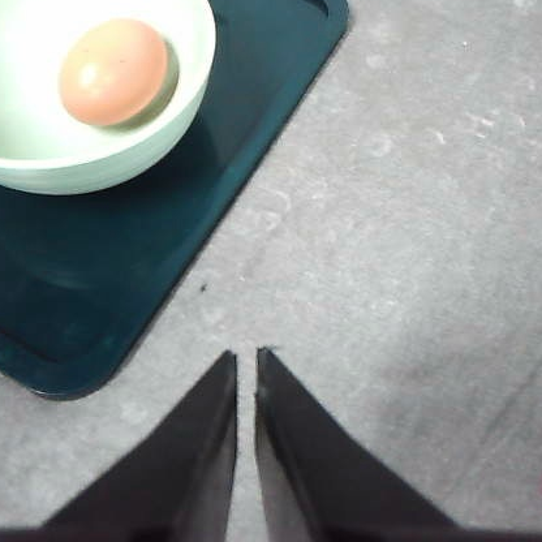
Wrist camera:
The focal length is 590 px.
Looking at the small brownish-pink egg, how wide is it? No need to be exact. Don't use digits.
Five centimetres.
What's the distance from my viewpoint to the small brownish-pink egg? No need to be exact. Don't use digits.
Twenty-six centimetres.
